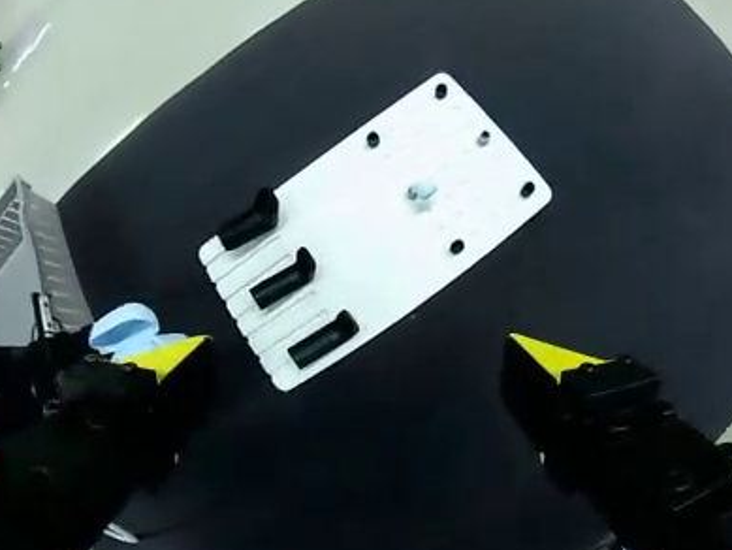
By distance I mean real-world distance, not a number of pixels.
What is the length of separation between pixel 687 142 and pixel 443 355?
0.339 m

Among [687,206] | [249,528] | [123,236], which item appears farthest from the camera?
[123,236]

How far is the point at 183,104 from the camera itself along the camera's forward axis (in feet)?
1.279

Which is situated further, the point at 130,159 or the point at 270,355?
the point at 130,159

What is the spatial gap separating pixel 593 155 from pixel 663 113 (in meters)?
0.113

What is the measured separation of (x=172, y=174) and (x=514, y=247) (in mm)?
351

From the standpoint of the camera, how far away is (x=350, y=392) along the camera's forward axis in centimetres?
33.8

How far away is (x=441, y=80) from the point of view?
1.117 ft

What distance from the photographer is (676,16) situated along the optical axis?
308 millimetres

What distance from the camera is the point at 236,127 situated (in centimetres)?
37.5

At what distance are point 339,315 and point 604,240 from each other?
242mm

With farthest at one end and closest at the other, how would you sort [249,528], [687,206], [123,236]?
[123,236] → [249,528] → [687,206]

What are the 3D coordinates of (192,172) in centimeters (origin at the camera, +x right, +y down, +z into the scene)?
(-18.2, -10.2, 37.9)

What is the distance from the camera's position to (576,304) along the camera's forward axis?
1.033 feet

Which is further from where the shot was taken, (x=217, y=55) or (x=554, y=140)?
(x=217, y=55)

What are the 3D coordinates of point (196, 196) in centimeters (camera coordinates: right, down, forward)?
(-17.3, -7.5, 37.6)

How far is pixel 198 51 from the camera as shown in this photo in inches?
15.59

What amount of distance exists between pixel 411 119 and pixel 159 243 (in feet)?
0.936

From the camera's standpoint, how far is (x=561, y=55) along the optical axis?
0.329 meters

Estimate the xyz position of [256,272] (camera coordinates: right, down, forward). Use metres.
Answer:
(-0.098, -0.001, 0.353)

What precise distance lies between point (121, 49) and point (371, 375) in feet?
1.774

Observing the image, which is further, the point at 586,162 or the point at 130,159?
the point at 130,159

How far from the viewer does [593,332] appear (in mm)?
311
